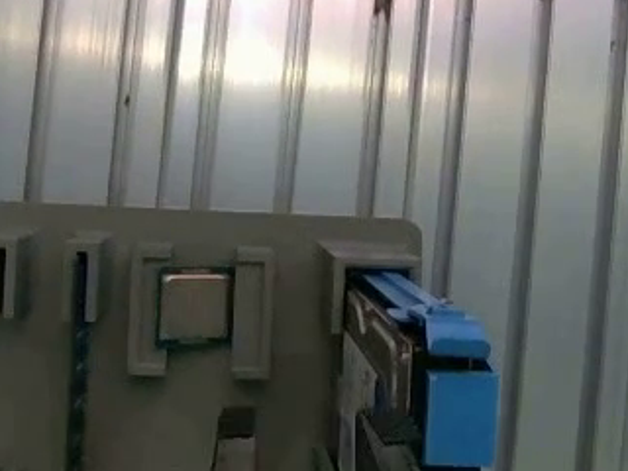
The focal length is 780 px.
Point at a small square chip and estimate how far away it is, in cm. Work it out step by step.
Location: (193, 305)
Edge pixels: (192, 344), (196, 270)
Apparent size = √((196 - 192)² + (344 - 270)²) = 74 px
Actual size ≈ 3.4 cm
Distance from the camera = focal length × actual size / apparent size = 780 × 3.4 / 74 = 35.8 cm
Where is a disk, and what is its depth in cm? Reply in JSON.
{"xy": [418, 373], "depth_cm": 22.0}
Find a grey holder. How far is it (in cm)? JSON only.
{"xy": [38, 409], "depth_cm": 36.0}
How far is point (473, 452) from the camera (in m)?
0.217
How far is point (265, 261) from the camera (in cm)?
35.7
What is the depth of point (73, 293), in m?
0.340
